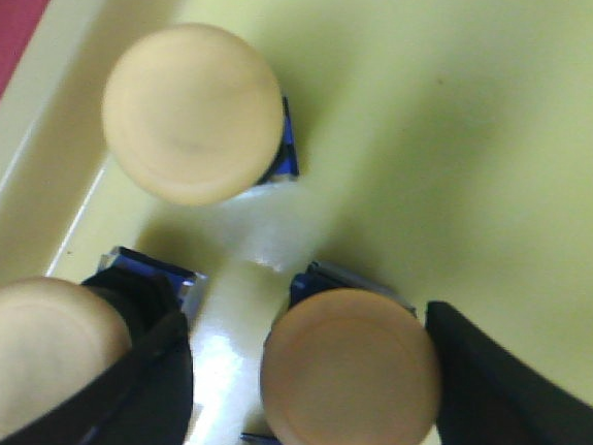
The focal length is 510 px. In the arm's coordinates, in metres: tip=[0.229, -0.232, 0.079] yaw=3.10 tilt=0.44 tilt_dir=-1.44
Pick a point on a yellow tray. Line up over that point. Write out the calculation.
Yellow tray: pixel (462, 103)
Going straight down, the gripper lands at: (315, 347)
Gap right in the image ~ 0.049 m
Gap up in the image ~ 0.072 m
Image right, in the arm's axes = (cos(yaw), sin(yaw)) = (cos(3.10), sin(3.10)) = (-0.999, 0.042)
Image up, in the arm's axes = (-sin(yaw), cos(yaw)) = (-0.042, -0.999)
Move = gap right * image right + gap up * image up = 0.049 * (-0.999, 0.042) + 0.072 * (-0.042, -0.999) = (-0.052, -0.070) m
Target = tip + move = (0.229, -0.232) + (-0.052, -0.070) = (0.177, -0.302) m
Distance to move = sqrt((-0.052)**2 + (-0.070)**2) = 0.087 m
Lined up to begin with (within 0.02 m)? 0.087 >= 0.02, so no
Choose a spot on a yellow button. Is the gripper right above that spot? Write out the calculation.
Yellow button: pixel (192, 110)
Going straight down, the gripper lands at: (315, 347)
Gap right in the image ~ -0.024 m
Gap up in the image ~ 0.052 m
Image right, in the arm's axes = (cos(yaw), sin(yaw)) = (cos(3.10), sin(3.10)) = (-0.999, 0.042)
Image up, in the arm's axes = (-sin(yaw), cos(yaw)) = (-0.042, -0.999)
Move = gap right * image right + gap up * image up = -0.024 * (-0.999, 0.042) + 0.052 * (-0.042, -0.999) = (0.022, -0.053) m
Target = tip + move = (0.229, -0.232) + (0.022, -0.053) = (0.251, -0.285) m
Distance to move = sqrt(0.022**2 + (-0.053)**2) = 0.057 m
Lined up (within 0.02 m)? 0.057 >= 0.02, so no
